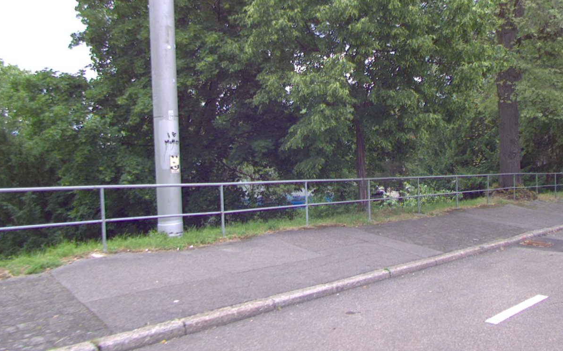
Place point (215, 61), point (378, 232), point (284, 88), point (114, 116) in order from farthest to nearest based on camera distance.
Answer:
point (114, 116) > point (215, 61) > point (284, 88) > point (378, 232)

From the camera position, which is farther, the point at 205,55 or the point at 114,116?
the point at 114,116

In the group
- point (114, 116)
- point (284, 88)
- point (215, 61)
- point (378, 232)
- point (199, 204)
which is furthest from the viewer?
point (199, 204)

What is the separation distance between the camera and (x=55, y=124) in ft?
36.1

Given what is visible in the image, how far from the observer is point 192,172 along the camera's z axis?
15699 mm

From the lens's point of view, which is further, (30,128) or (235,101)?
(30,128)

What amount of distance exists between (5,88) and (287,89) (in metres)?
7.99

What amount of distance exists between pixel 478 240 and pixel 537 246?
1.07m

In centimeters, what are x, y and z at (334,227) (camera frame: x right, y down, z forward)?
(99, 95, 894)

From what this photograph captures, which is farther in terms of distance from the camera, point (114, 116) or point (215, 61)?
point (114, 116)

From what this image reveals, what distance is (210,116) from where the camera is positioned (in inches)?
525

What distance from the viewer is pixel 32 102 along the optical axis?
11.3m

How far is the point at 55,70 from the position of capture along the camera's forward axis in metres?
11.9

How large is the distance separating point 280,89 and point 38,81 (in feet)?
21.8

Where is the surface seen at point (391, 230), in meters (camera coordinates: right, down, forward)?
(2.11, 1.02, 9.21)

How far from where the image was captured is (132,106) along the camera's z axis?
1091 cm

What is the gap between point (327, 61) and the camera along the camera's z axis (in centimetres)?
906

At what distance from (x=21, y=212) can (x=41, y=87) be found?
426 cm

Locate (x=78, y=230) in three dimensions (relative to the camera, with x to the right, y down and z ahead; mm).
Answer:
(-6212, 1613, 14182)

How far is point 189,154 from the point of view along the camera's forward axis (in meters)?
13.3

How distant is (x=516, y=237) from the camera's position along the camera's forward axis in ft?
31.1

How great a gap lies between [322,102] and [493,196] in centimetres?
832

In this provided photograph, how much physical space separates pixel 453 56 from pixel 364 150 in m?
3.48
